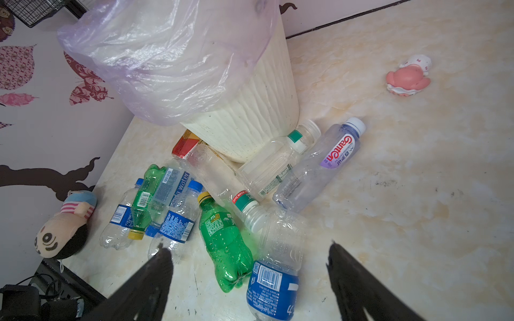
**Question:** How far do the arm's fingertips sit from the green bottle at (x=225, y=244) in millimeters? Number only.
**Answer:** 208

**Question:** How far ahead of your fingertips is the blue-label bottle at (x=274, y=289), counting only the way the gripper faces in millimeters? Number only.
**Answer:** 68

**Question:** need to line up on the blue-label bottle at (x=274, y=289), how much each way
(in millimeters)
**Answer:** right: 28 and down: 151

